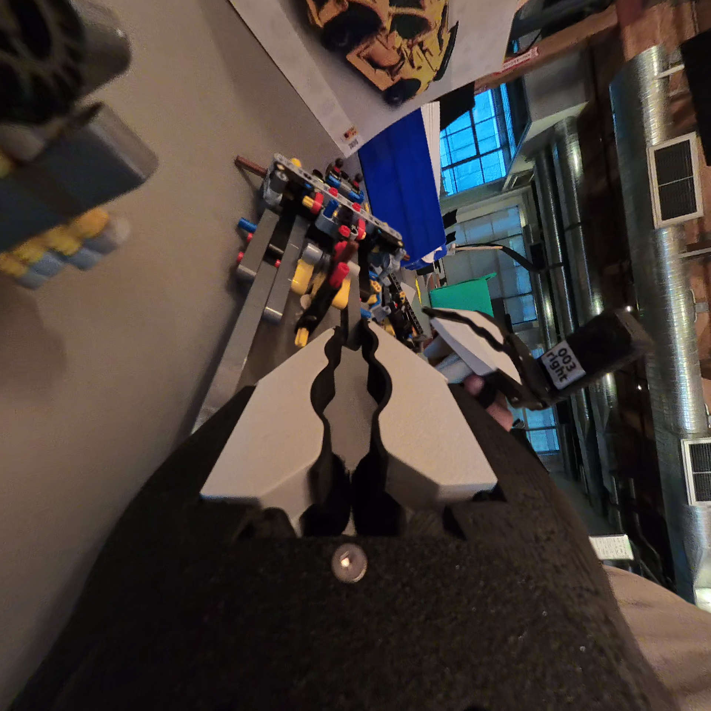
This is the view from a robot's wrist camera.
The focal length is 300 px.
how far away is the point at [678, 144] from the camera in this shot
Roughly 2.526 m from the viewpoint.

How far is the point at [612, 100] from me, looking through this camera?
Looks like 2.894 m.

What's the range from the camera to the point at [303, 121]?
Roughly 0.268 m.

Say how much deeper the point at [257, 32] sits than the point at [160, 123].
by 0.087 m

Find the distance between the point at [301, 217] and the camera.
Roughly 0.171 m.

